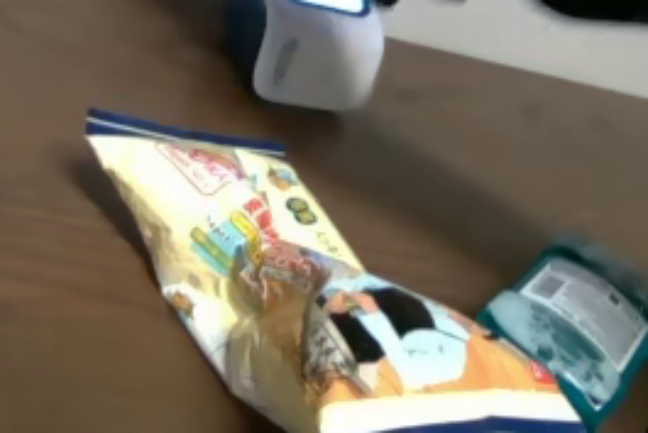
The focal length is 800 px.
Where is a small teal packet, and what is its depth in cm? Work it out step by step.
Position in the image: (588, 316)
Endpoints: (532, 270), (636, 373)
Apparent size = sqrt((636 - 532)^2 + (373 - 270)^2) = 146 px
True size ≈ 6.6 cm
Distance from the camera = focal length * true size / apparent size = 800 * 6.6 / 146 = 36.2 cm
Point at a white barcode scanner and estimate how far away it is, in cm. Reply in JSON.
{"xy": [304, 30], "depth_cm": 49.0}
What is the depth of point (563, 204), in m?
0.554
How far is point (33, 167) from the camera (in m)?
0.382
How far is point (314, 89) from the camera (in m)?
0.516
